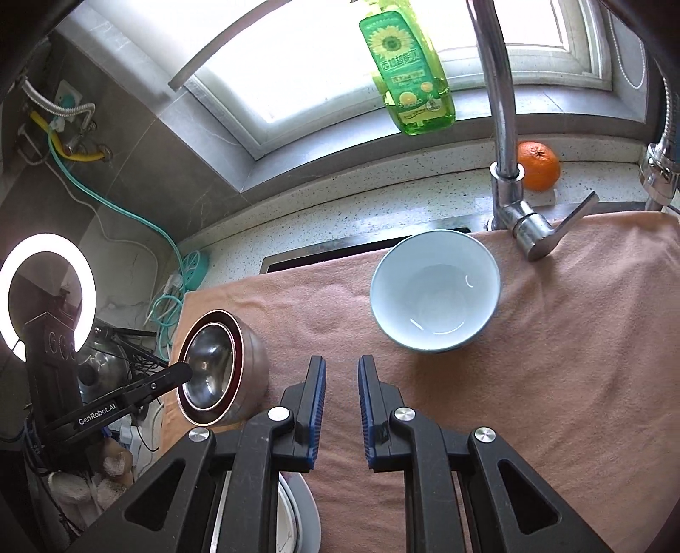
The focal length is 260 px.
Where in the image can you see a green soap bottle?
[404,72]

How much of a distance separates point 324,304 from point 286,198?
0.252 m

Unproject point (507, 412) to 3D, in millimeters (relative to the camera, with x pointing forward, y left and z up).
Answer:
(178, -144, -101)

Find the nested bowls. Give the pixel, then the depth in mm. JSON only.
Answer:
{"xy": [212, 366], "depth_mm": 313}

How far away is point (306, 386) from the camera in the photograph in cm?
9.7

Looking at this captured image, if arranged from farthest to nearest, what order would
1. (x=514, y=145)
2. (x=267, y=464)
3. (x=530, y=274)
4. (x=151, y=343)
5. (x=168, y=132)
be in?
1. (x=151, y=343)
2. (x=168, y=132)
3. (x=530, y=274)
4. (x=514, y=145)
5. (x=267, y=464)

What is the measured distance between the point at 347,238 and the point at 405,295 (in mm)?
189

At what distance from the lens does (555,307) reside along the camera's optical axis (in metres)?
0.187

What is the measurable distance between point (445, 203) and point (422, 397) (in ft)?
0.880

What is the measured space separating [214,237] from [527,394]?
2.239ft

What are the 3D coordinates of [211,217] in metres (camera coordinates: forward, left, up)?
(0.546, 0.308, 0.186)

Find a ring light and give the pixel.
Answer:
(46, 290)

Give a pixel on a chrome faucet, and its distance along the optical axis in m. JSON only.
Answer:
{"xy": [506, 161], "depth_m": 0.181}

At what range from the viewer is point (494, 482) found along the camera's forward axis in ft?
0.149

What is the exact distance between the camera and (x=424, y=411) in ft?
0.699

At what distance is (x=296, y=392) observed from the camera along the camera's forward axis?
9.5 cm

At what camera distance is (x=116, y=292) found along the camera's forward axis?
0.494 m

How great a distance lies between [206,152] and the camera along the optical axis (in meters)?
0.392

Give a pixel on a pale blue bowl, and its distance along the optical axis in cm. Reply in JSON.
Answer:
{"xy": [432, 294], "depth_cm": 23.1}

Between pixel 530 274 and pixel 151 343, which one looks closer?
pixel 530 274

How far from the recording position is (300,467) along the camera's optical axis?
0.066 metres

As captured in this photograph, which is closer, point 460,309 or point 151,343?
point 460,309
